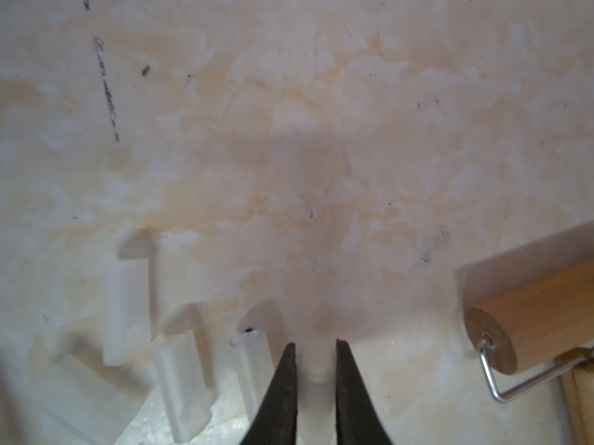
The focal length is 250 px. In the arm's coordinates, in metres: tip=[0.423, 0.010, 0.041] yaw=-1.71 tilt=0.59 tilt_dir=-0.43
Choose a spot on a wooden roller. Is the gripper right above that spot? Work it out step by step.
Wooden roller: pixel (560, 300)
Going straight down, the gripper lands at: (309, 338)
Offset right in the picture ≈ 0.111 m
Offset up in the picture ≈ 0.019 m
Picture right, in the arm's axes = (cos(yaw), sin(yaw)) = (cos(-1.71), sin(-1.71)) = (-0.139, -0.990)
Picture up, in the arm's axes = (-sin(yaw), cos(yaw)) = (0.990, -0.139)
Move = offset right · picture right + offset up · picture up = 0.111 · (-0.139, -0.990) + 0.019 · (0.990, -0.139) = (0.003, -0.113) m
Target = tip + move = (0.423, 0.010) + (0.003, -0.113) = (0.426, -0.103) m
Length of the move = √(0.003² + (-0.113)²) = 0.113 m
Lined up (within 0.02 m)? 0.113 ≥ 0.02, so no
